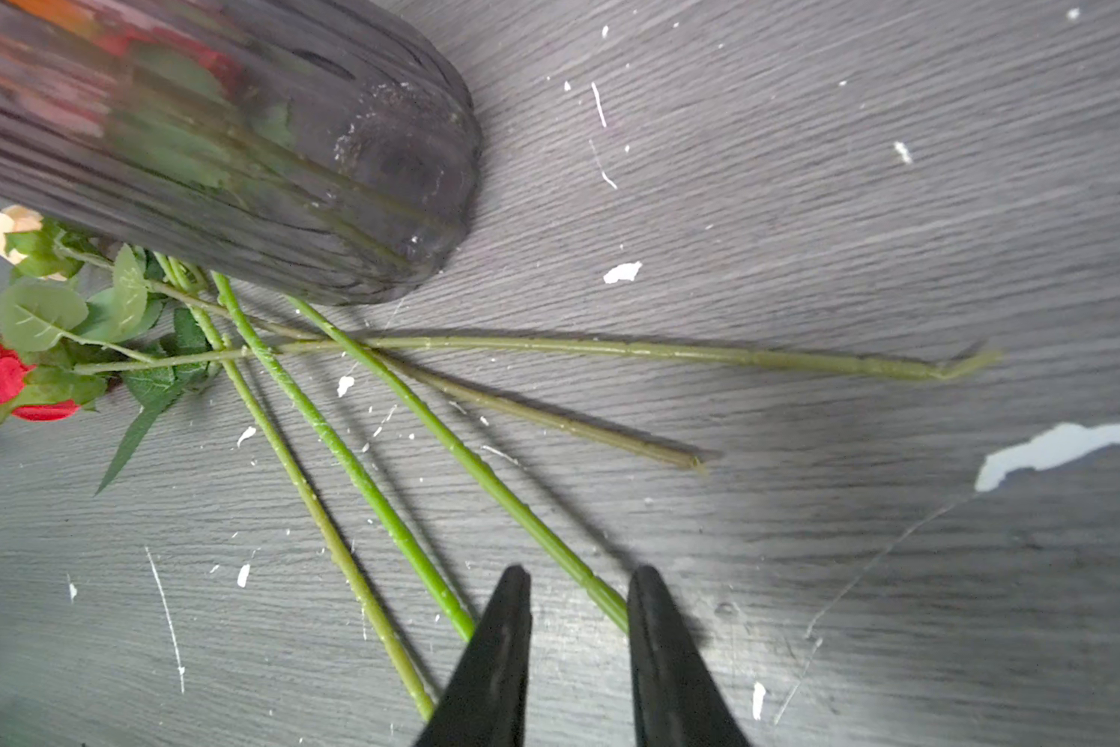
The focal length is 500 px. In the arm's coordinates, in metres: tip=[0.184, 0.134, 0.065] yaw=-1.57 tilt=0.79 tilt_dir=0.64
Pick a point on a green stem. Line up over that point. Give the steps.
Green stem: pixel (341, 554)
Going straight down, the gripper lands at: (686, 516)
Offset right in the image ~ -0.141 m
Offset up in the image ~ -0.029 m
Image right, in the arm's axes = (cos(yaw), sin(yaw)) = (cos(-1.57), sin(-1.57)) = (0.001, -1.000)
Image up, in the arm's axes = (-sin(yaw), cos(yaw)) = (1.000, 0.001)
Move = offset right * image right + offset up * image up = -0.141 * (0.001, -1.000) + (-0.029) * (1.000, 0.001) = (-0.029, 0.141) m
Target = tip + move = (0.184, 0.134) + (-0.029, 0.141) = (0.155, 0.275) m
Distance to move = sqrt((-0.029)**2 + 0.141**2) = 0.144 m
Lined up before moving (within 0.02 m)? 0.144 >= 0.02, so no
